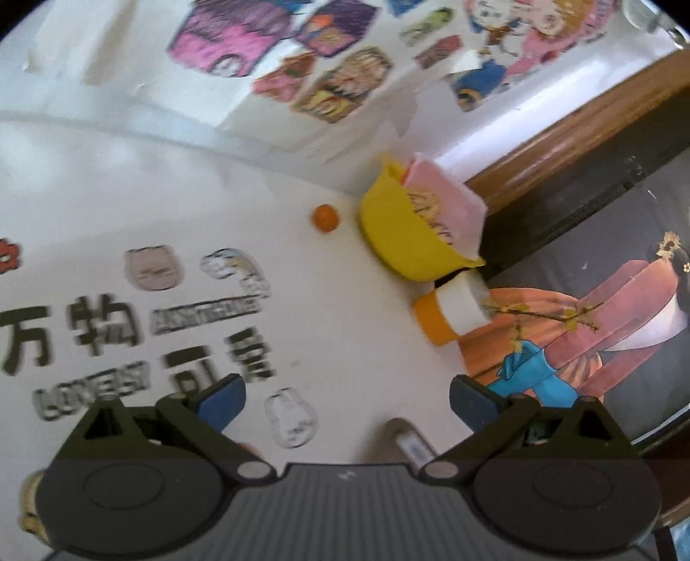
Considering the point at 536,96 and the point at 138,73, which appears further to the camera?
the point at 536,96

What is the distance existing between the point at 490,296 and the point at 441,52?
1.065ft

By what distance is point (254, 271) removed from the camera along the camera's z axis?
0.798 ft

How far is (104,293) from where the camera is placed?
0.443 ft

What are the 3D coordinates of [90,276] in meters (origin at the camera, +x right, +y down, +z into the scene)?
(-0.138, -0.013, 0.131)

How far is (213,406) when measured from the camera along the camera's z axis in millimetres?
102

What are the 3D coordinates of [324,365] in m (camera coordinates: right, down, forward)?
(-0.018, 0.052, 0.252)

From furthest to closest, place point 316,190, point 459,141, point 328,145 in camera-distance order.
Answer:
point 459,141 > point 316,190 > point 328,145

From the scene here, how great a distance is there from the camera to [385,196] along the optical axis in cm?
39.3

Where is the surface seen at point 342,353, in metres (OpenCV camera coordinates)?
(-0.004, 0.047, 0.279)

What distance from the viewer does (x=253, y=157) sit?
1.016 ft

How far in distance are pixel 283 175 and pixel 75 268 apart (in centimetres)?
27.9

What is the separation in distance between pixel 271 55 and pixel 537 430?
0.904 ft

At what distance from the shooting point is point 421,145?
0.462m

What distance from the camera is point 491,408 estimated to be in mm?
98

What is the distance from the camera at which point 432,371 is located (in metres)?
0.409

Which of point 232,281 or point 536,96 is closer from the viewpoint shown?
point 232,281

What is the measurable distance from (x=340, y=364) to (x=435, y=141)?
40.3 centimetres

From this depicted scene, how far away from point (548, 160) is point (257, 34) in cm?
48.8

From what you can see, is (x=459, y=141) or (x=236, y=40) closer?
(x=236, y=40)

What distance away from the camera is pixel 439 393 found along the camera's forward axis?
39.3 centimetres

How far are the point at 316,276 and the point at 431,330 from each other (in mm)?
199

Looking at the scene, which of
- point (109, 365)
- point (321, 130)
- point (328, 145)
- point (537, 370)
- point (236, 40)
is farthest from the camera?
point (537, 370)
